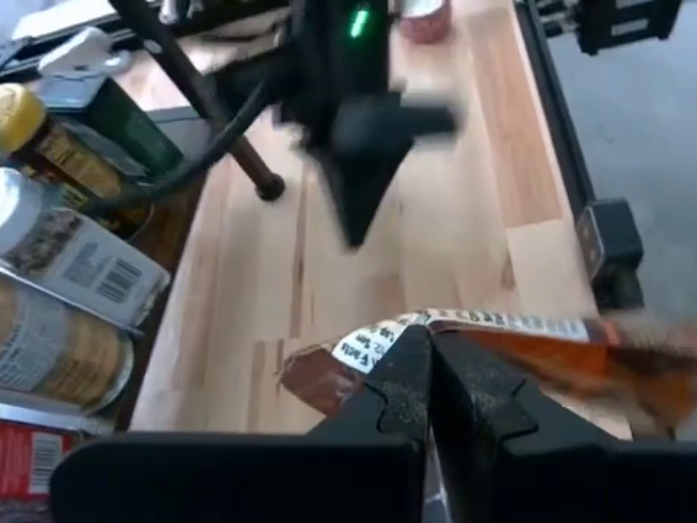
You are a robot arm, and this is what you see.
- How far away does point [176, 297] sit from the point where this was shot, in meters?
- 0.455 meters, roughly.
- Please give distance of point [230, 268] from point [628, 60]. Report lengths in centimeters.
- roughly 135.6 centimeters
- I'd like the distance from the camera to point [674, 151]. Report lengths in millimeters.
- Around 1120 millimeters.
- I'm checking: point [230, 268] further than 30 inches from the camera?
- no
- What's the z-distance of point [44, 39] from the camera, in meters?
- 0.728 meters from the camera.
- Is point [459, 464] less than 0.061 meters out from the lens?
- no
